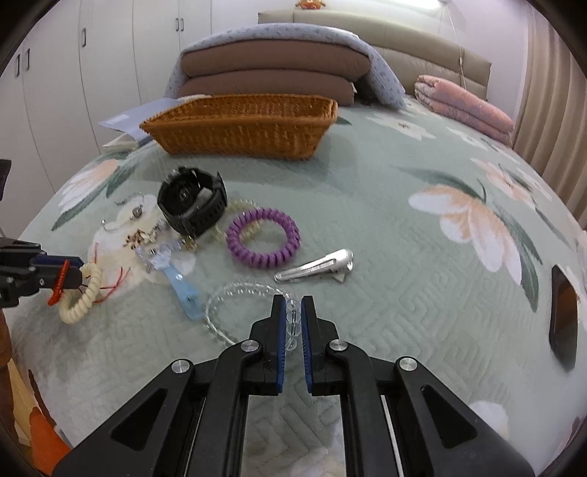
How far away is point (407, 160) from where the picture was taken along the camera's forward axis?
11.96 inches

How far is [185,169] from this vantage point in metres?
0.18

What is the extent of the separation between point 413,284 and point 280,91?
0.66 metres

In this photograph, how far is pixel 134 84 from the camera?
0.84m

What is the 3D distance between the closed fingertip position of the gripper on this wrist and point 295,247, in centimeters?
4.7

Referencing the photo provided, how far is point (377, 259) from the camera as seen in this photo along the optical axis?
0.17 metres

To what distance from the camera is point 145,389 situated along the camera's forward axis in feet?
0.16

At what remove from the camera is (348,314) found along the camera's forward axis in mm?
134

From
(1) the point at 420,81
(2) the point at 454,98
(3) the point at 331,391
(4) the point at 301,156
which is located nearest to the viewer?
(3) the point at 331,391

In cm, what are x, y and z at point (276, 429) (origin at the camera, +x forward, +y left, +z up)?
(8.7, 0.8, -9.5)

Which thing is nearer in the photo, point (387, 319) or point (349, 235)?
point (387, 319)

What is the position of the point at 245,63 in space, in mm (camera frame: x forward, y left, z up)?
(522, 146, 561)

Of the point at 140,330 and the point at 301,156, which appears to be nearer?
the point at 140,330

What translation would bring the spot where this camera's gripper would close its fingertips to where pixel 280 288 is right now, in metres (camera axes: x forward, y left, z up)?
(0.017, 0.009, 0.007)

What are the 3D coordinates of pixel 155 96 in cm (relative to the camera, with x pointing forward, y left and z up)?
(105.2, 91.5, 98.5)

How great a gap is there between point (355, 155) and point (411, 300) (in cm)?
22.8

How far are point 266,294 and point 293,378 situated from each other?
57 mm

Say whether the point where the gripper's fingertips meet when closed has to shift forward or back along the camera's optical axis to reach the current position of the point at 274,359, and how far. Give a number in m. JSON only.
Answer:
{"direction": "back", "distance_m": 0.055}

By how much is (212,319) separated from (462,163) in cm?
50.2

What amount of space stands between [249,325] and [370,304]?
78mm

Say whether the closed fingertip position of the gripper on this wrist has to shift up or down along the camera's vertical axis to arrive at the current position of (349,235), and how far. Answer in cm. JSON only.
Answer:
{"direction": "up", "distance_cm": 4.4}

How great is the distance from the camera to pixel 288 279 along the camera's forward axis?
0.15m

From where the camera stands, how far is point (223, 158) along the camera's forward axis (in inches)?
10.80

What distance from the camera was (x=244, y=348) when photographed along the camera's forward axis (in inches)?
2.99

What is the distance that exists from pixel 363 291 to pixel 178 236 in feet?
0.51

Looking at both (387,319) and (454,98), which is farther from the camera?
(454,98)

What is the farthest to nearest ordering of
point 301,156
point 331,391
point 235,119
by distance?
point 301,156 > point 235,119 > point 331,391
